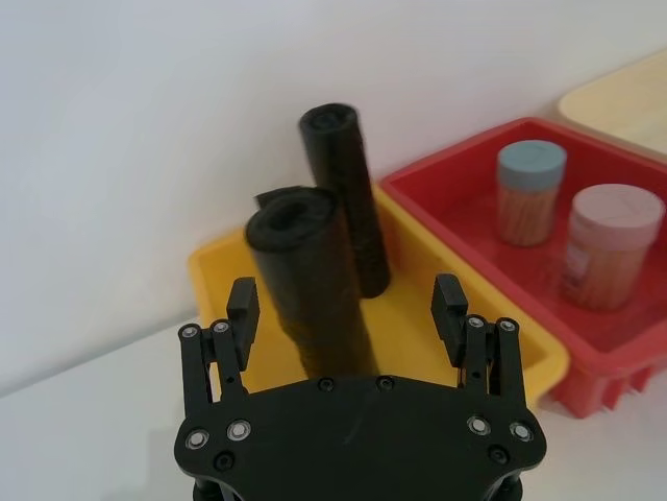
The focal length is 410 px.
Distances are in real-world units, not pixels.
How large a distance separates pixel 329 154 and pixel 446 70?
17.6 cm

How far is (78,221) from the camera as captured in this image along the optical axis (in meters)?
0.30

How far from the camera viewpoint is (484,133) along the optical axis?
418mm

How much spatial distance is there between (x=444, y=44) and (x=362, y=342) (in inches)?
10.78

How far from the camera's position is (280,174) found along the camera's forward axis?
357 mm

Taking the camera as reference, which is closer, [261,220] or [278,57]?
[261,220]

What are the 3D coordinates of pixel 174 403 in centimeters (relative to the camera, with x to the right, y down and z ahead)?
(-12.3, 11.8, 31.8)

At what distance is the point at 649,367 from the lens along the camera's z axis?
231 millimetres

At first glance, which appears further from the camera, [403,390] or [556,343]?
[556,343]

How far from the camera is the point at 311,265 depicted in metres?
0.19

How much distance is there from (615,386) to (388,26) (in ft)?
0.98

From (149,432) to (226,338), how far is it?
0.678 ft

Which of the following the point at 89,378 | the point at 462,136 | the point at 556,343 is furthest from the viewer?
the point at 462,136

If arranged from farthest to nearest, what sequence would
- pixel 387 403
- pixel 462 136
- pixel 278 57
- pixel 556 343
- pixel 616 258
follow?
pixel 462 136, pixel 278 57, pixel 616 258, pixel 556 343, pixel 387 403

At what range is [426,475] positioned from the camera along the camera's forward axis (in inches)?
3.64

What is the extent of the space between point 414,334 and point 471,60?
0.26 metres

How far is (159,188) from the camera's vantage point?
318 mm

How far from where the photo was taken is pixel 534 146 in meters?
0.34

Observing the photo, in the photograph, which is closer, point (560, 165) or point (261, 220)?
point (261, 220)

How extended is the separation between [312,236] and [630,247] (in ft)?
0.71

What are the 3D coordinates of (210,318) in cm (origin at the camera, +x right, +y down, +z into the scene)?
(-8.5, 4.6, 28.3)

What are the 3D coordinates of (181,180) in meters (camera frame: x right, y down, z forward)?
(-0.119, -0.057, 0.323)

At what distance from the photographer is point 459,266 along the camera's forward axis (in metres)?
0.27
